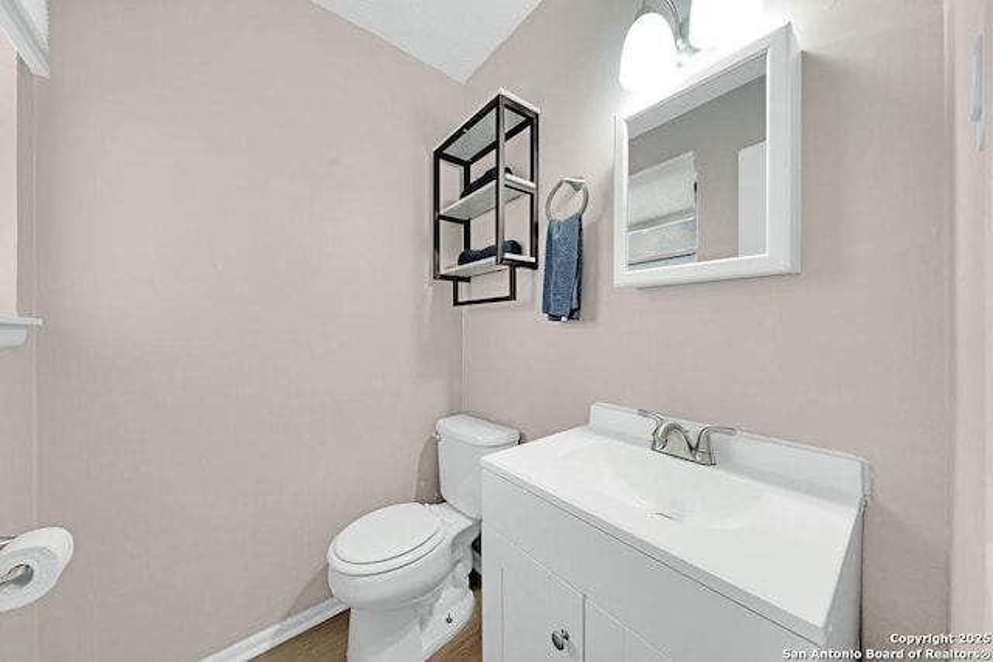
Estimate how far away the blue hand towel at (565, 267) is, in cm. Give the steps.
Endpoints: (566, 217), (561, 320)
True size ≈ 35.4 cm
Size in the image = √((566 - 561)² + (320 - 217)²) = 103 px
Focal length ≈ 360 px
Distance from the camera = focal length × true size / size in the image = 360 × 35.4 / 103 = 123.7 cm
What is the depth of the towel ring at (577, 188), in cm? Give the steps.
Endpoints: (545, 200), (589, 200)
True size ≈ 15.0 cm
Size in the image = 589 - 545 = 44 px
Distance from the camera = focal length × true size / size in the image = 360 × 15.0 / 44 = 122.7 cm
